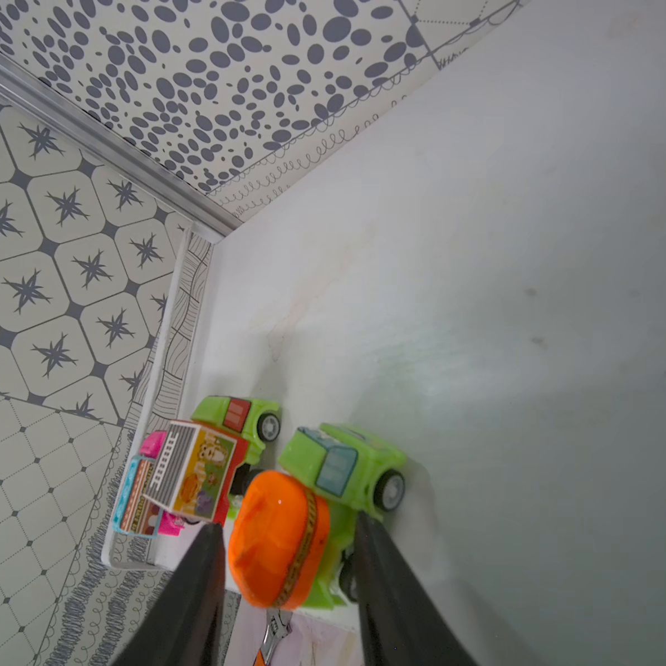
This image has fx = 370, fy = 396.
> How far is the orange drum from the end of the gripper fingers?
0.2 centimetres
